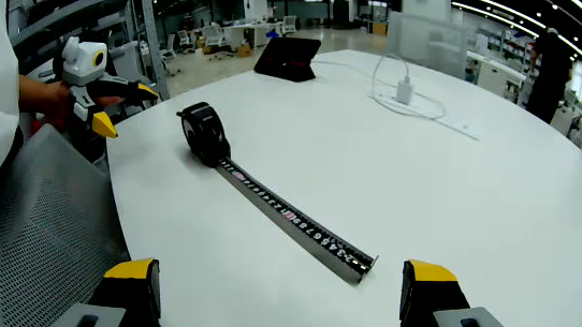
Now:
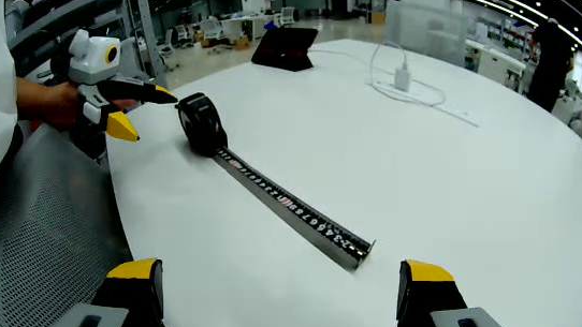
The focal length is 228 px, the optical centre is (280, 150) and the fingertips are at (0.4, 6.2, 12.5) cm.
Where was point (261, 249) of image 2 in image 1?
[264, 261]
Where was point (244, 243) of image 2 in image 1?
[246, 255]
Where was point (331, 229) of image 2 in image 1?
[334, 244]
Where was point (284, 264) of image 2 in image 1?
[286, 276]
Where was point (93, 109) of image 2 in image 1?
[82, 109]
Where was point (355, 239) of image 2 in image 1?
[358, 253]
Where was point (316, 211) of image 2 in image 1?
[320, 226]
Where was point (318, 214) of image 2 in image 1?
[322, 229]
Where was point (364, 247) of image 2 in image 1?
[367, 261]
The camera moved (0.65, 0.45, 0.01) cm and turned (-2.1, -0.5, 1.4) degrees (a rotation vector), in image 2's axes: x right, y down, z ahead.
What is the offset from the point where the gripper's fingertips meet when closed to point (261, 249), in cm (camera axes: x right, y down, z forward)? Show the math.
Same point in image 1: (264, 261)
Lens distortion: small
Corrected for the turn = (264, 261) rotated by (2.1, 0.5, -1.4) degrees = (269, 251)
Shift in x = 269 - 261 = 8 px, too small to triangulate
Depth ≈ 19.7 cm
Right of the camera ≈ -1.8 cm
Down from the camera ≈ 9.2 cm
Offset = (right, down, depth) - fingertips = (-1.8, 9.2, 19.7) - (0.4, 6.2, 12.5) = (-2.2, 3.0, 7.2) cm
Would the fingertips close on that exact spot? no
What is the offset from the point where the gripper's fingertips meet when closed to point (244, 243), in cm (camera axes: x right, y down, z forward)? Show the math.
Same point in image 1: (246, 255)
Lens distortion: small
Corrected for the turn = (246, 255) rotated by (2.1, 0.5, -1.4) degrees = (251, 246)
Shift in x = 251 - 244 = 7 px, too small to triangulate
Depth ≈ 20.2 cm
Right of the camera ≈ -3.5 cm
Down from the camera ≈ 8.9 cm
Offset = (right, down, depth) - fingertips = (-3.5, 8.9, 20.2) - (0.4, 6.2, 12.5) = (-3.9, 2.7, 7.7) cm
Would the fingertips close on that exact spot? no
